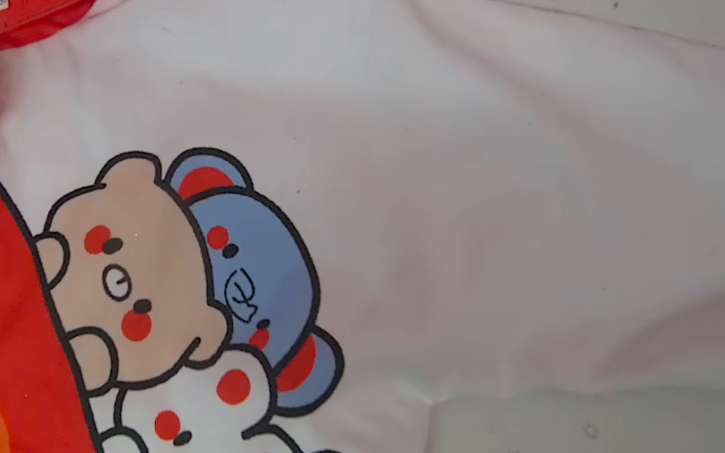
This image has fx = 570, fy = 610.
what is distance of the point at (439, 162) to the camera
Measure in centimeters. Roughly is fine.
26 centimetres
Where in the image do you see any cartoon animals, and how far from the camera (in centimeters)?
(167, 292), 23 centimetres
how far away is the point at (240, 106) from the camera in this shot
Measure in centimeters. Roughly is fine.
25 centimetres
